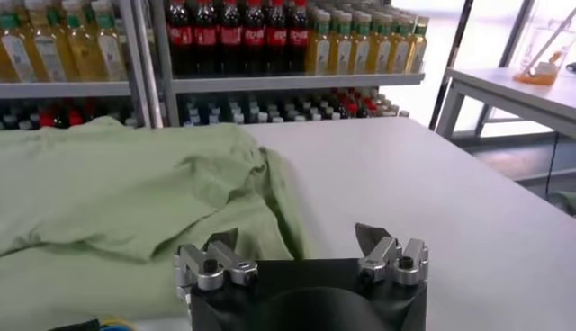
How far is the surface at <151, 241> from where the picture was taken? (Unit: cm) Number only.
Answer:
23.1
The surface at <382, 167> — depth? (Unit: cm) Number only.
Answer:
36.2
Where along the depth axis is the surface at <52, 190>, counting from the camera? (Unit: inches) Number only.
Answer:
11.1
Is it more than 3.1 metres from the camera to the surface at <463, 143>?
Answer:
no
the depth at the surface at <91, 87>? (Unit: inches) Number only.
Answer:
32.0
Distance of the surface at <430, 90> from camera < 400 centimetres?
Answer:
yes
